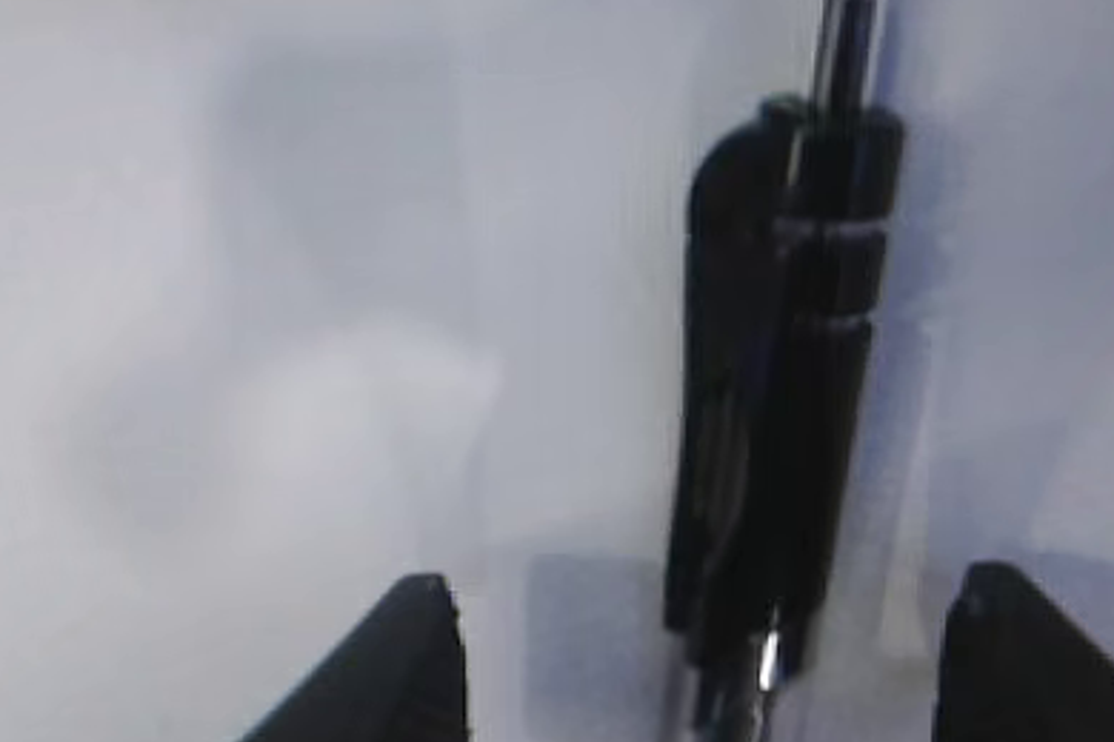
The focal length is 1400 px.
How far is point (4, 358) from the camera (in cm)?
13.0
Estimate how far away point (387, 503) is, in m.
0.129
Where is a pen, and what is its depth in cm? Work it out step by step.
Pixel: (798, 192)
Endpoints: (677, 498), (834, 524)
Apparent size = √((834 - 677)² + (524 - 498)²) = 159 px
Physical size ≈ 1.3 cm
Depth = focal length × physical size / apparent size = 1400 × 1.3 / 159 = 11.4 cm
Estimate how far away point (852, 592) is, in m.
0.125
